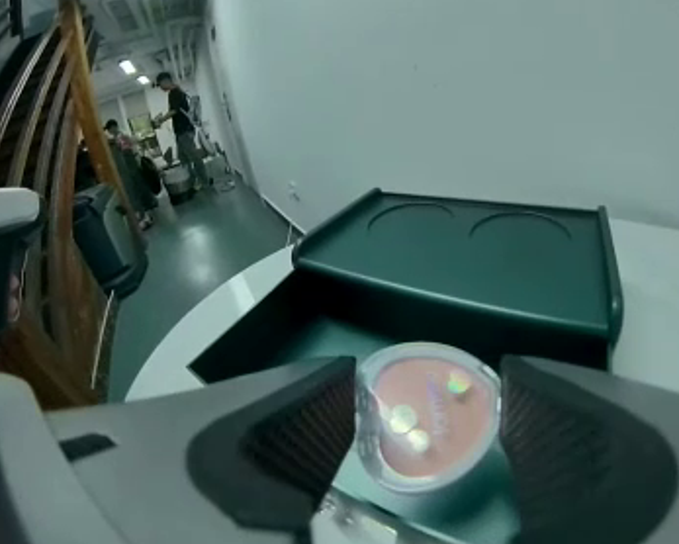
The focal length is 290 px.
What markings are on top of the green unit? Two curved arc outlines
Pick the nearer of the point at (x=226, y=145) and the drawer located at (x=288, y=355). the drawer located at (x=288, y=355)
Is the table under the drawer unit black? No, the table is white.
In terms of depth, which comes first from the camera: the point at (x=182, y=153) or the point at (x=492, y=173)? the point at (x=492, y=173)
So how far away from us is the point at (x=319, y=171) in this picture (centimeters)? 123.8 cm
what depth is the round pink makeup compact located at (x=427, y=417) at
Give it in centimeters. 10.2 cm
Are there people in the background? Yes, there are people in the background on the left.
